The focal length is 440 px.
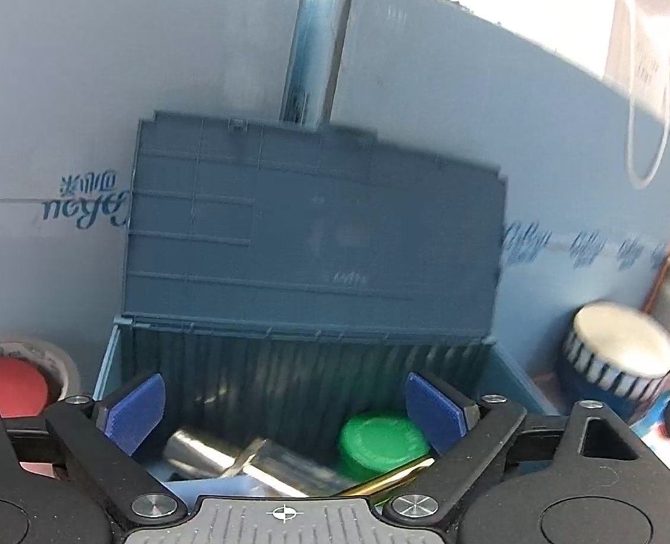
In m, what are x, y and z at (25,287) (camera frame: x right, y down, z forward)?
(-0.175, 0.009, 0.209)

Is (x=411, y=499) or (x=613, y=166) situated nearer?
(x=411, y=499)

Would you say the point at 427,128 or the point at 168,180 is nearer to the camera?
the point at 168,180

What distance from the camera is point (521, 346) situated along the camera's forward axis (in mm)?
353

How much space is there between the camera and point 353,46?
20.1cm

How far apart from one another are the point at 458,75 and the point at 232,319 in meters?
0.181

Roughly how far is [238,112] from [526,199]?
0.197m

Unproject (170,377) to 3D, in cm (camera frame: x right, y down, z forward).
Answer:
(-8.1, 5.3, 20.6)

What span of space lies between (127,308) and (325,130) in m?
0.129

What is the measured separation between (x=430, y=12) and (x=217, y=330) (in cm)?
19.9

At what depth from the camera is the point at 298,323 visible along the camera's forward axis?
21.6cm

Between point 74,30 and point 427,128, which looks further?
point 427,128

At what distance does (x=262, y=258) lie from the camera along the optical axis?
20.8cm

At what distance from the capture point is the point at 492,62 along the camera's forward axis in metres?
0.233

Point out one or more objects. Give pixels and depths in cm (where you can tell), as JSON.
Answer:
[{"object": "green lid", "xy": [381, 444], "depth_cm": 22.6}, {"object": "blue board", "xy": [18, 96], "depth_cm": 16.6}, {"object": "silver cylinder", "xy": [202, 453], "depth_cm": 19.9}, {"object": "blue storage box", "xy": [512, 369], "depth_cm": 23.1}, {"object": "gold pen", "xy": [396, 480]}]

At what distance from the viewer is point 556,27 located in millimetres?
322

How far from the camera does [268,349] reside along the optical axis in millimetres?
214

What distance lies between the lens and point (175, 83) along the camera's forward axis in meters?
0.199
